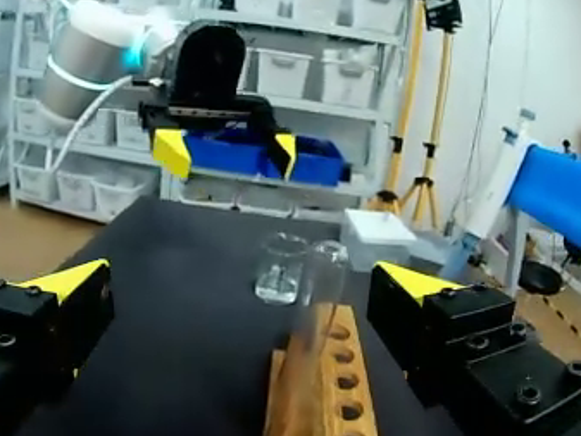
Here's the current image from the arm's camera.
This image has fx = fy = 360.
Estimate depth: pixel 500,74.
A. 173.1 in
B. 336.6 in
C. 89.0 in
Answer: C.
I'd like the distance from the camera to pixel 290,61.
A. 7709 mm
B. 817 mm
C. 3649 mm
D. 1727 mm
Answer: D.
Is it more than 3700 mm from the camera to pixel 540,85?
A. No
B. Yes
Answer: A.
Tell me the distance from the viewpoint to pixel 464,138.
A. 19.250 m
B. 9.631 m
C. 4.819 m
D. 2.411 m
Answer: D.
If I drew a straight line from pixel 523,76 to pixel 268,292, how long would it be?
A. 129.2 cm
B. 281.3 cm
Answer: B.
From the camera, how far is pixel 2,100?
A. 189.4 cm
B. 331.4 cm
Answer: A.
